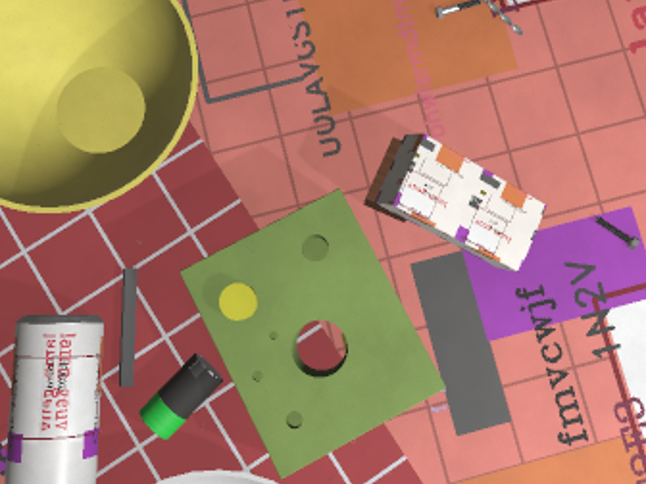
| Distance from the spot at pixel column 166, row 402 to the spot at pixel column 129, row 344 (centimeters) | 4.9 centimeters |
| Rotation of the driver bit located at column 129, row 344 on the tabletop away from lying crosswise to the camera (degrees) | 90 deg |
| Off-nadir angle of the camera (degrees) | 5 deg |
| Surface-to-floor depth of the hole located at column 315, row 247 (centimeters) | 2.4 centimeters |
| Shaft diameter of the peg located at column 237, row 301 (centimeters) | 2.2 centimeters |
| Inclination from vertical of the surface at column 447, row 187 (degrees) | 64 deg |
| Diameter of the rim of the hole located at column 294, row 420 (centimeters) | 1.0 centimeters |
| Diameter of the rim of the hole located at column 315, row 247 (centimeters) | 1.7 centimeters |
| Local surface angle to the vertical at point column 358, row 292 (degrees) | 90 deg |
